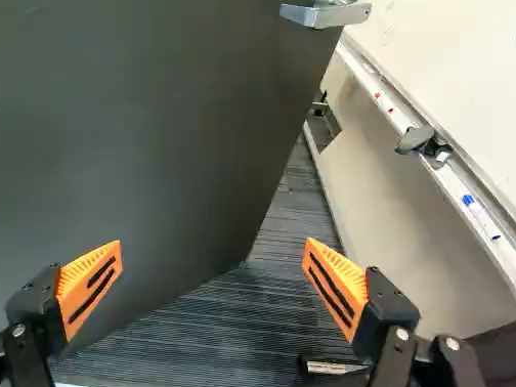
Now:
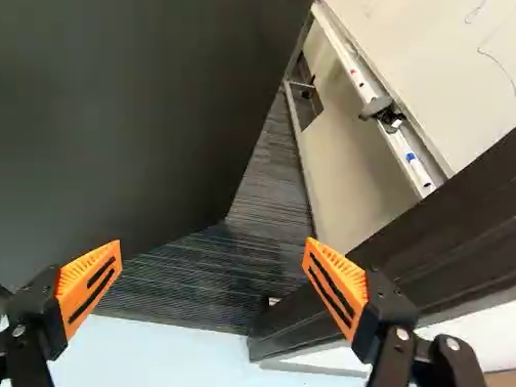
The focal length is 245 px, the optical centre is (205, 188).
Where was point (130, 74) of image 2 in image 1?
[131, 143]
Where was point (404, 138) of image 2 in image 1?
[457, 176]
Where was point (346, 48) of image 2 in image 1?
[364, 68]
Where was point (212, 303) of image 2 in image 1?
[238, 367]
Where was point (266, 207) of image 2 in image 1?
[289, 243]
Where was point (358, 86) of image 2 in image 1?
[387, 112]
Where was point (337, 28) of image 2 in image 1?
[350, 46]
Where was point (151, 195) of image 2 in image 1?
[163, 255]
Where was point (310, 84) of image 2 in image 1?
[322, 101]
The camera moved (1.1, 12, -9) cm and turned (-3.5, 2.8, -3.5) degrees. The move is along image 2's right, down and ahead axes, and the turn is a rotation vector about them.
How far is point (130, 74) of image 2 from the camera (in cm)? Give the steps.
In image 1: (131, 143)
Lens distortion: small
Corrected for the turn = (131, 143) rotated by (3.5, -2.8, 3.5) degrees = (120, 122)
Disparity in y = 122 − 74 = 48 px
Pixels from centre = 122 − 188 = -66 px
Depth = (focal length × move down − pixels from centre × move ahead) ÷ disparity = (245 × 12 − (-66) × (-9)) ÷ 48 = (2940 − 594) ÷ 48 = 2346 ÷ 48 = 48.9 cm
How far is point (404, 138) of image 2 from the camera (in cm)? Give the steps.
In image 1: (457, 176)
Lens distortion: too large to triangulate
Depth ≈ 74.7 cm
